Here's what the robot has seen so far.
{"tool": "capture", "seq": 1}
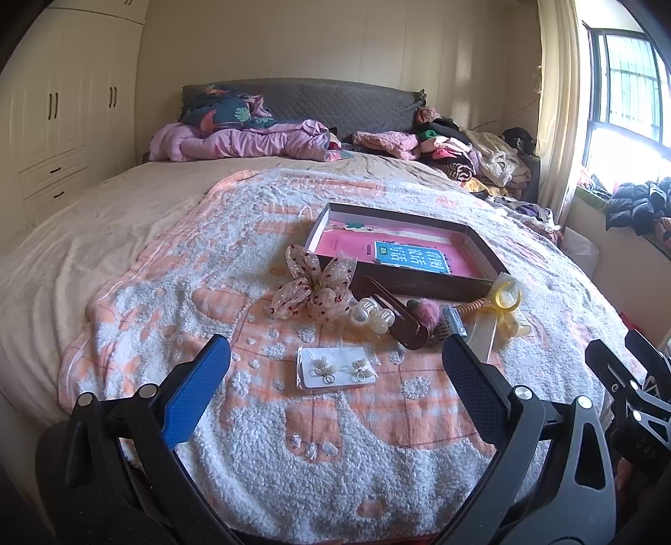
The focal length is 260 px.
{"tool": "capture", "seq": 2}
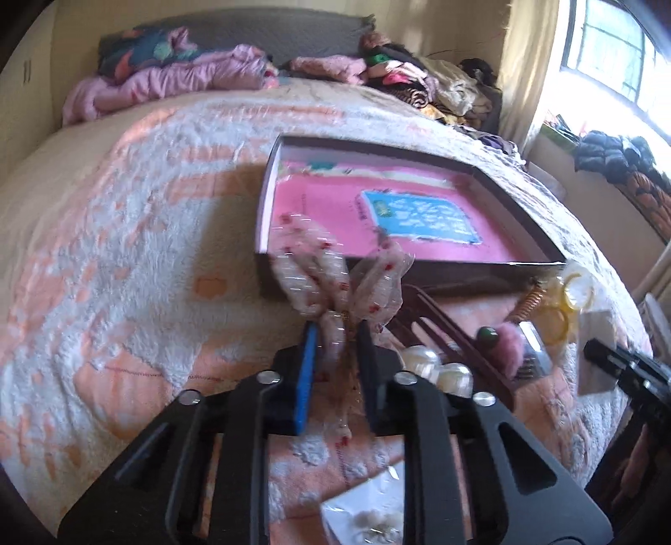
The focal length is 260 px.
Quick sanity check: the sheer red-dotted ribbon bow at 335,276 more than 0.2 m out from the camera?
no
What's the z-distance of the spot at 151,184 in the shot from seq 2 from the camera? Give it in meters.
Maybe 0.240 m.
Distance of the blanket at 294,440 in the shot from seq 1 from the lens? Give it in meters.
Depth: 0.163 m.
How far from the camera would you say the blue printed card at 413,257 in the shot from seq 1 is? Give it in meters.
About 0.404 m from the camera.
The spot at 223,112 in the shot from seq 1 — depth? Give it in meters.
I'd estimate 1.185 m.
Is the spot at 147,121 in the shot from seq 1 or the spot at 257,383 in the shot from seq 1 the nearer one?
It looks like the spot at 257,383 in the shot from seq 1 is nearer.
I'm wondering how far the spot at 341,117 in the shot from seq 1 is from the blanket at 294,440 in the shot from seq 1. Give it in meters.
My estimate is 2.167 m.
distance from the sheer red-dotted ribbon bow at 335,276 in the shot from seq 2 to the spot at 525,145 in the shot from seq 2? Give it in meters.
Around 1.886 m.
